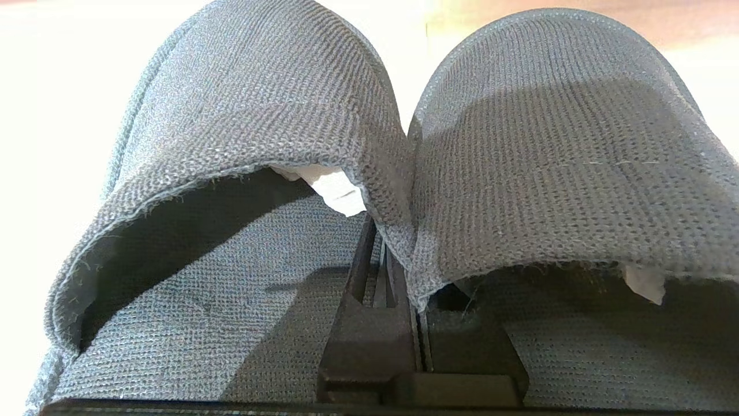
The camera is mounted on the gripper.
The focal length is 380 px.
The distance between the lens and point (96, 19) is 590mm.
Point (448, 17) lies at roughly 570mm from the camera.
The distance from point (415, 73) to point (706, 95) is 442mm.
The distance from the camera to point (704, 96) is 566mm.
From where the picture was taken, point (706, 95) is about 565mm away.
